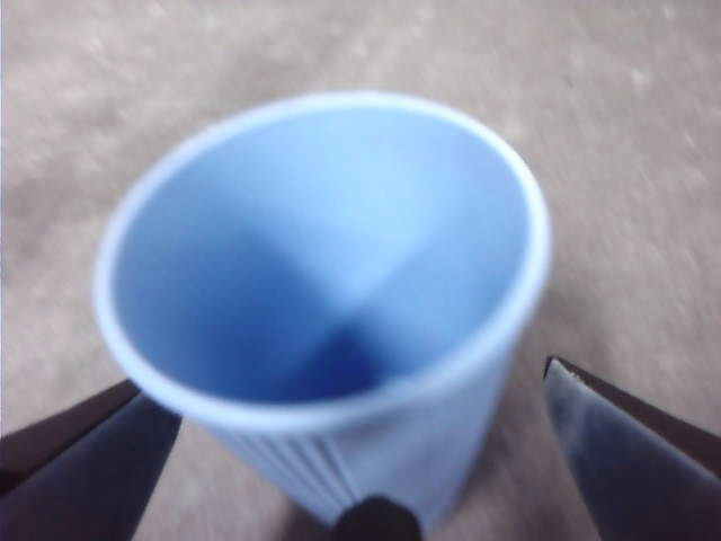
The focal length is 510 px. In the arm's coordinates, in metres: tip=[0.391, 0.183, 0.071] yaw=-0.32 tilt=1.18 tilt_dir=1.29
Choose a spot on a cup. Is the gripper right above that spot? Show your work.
Cup: pixel (321, 276)
Where the gripper would land: (383, 461)
Offset right in the image ~ -0.013 m
Offset up in the image ~ 0.023 m
Image right, in the arm's axes = (cos(yaw), sin(yaw)) = (cos(-0.32), sin(-0.32)) = (0.949, -0.315)
Image up, in the arm's axes = (-sin(yaw), cos(yaw)) = (0.315, 0.949)
Move = offset right * image right + offset up * image up = -0.013 * (0.949, -0.315) + 0.023 * (0.315, 0.949) = (-0.005, 0.026) m
Target = tip + move = (0.391, 0.183) + (-0.005, 0.026) = (0.386, 0.209) m
Distance to move = sqrt((-0.005)**2 + 0.026**2) = 0.026 m
Lined up (within 0.02 m)? 0.026 >= 0.02, so no
